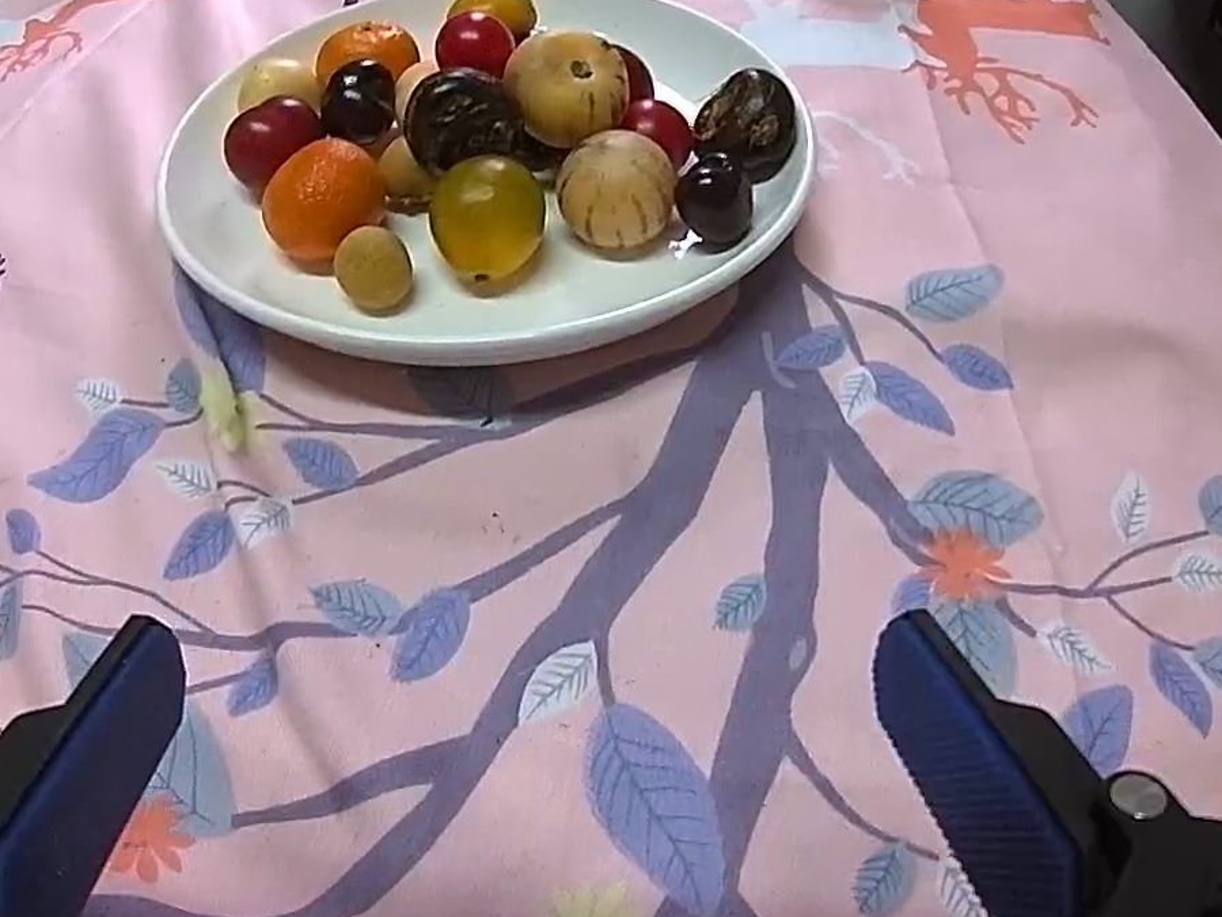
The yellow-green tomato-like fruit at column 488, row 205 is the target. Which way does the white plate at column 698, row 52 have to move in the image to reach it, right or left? left
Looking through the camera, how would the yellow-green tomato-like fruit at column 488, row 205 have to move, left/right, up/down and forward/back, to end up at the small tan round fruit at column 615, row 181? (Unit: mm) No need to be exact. 42 millimetres right, then 9 millimetres up, then 4 millimetres forward
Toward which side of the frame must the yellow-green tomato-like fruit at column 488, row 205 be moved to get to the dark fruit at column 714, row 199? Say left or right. right
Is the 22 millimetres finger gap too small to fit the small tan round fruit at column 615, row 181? yes
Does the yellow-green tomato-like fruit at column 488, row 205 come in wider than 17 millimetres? yes
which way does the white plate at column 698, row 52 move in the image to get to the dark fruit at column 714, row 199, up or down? down
